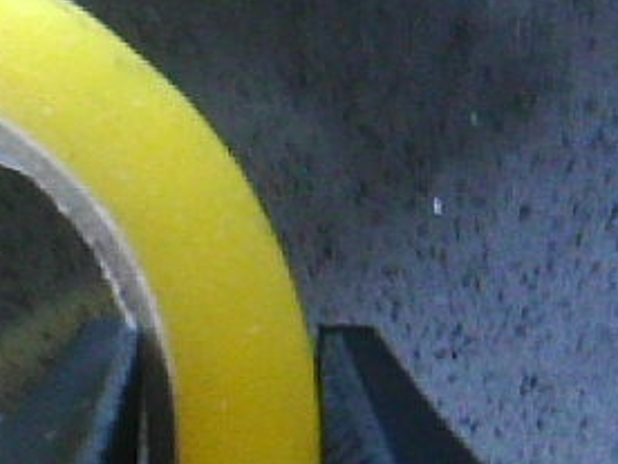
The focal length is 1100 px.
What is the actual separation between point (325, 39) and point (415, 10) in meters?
0.02

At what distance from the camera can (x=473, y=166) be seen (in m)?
0.25

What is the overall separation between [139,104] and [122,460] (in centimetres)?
3.6

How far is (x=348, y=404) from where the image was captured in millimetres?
97

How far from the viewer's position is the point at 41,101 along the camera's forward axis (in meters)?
0.10

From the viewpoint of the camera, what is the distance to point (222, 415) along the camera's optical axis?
0.10 m

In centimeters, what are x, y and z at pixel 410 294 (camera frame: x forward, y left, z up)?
(24.4, -2.2, -1.3)

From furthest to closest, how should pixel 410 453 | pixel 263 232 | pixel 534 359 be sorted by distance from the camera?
1. pixel 534 359
2. pixel 263 232
3. pixel 410 453

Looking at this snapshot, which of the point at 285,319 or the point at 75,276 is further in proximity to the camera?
the point at 75,276

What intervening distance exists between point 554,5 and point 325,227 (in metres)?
0.08

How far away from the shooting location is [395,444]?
8.8 centimetres

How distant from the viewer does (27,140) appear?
10.3cm

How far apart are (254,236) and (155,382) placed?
0.055 feet

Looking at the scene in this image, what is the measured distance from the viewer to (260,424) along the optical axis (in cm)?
10.3

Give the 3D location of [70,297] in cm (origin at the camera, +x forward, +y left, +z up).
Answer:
(24.6, 5.3, -1.5)

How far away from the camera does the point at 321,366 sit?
10.7 cm

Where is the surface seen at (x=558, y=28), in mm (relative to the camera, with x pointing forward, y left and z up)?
(259, -58, 48)

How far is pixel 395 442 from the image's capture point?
0.09 m

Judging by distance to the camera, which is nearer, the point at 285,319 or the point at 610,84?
the point at 285,319

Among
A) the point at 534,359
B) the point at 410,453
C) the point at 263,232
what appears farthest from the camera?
the point at 534,359

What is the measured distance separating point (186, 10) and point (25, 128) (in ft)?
0.55

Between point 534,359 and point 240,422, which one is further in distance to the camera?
point 534,359
